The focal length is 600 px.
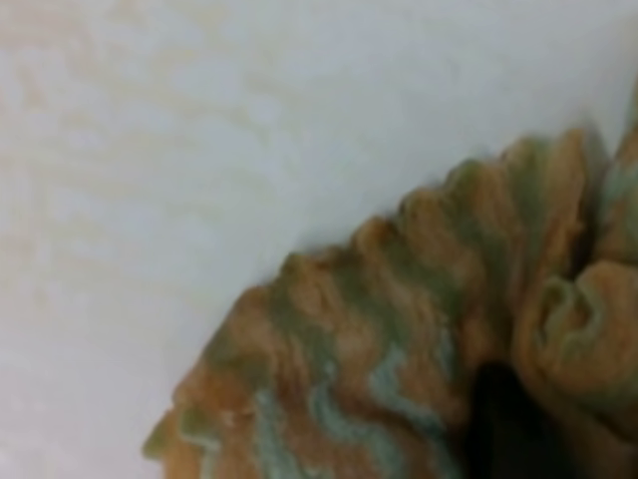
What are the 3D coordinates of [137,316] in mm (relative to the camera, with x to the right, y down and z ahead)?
(-37, 13, 132)

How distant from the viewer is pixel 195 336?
5.27 inches

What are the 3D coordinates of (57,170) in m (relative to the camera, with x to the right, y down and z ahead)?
(-0.052, -0.018, 0.126)

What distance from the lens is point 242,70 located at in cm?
12.6

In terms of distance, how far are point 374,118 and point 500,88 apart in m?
0.028

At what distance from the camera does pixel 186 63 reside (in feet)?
0.409

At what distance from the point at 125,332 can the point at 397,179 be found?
2.68 inches

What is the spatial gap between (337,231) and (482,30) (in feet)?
0.170

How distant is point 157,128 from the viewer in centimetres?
12.6

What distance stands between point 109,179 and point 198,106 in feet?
0.079

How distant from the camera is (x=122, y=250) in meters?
0.130

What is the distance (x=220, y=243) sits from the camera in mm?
131

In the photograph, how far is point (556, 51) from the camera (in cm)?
13.0

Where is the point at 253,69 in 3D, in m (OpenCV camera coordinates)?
(-0.011, -0.039, 0.126)

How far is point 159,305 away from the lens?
132 mm

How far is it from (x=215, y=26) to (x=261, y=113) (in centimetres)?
1.9

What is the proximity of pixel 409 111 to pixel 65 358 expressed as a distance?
0.091 meters

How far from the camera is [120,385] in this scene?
0.134 meters
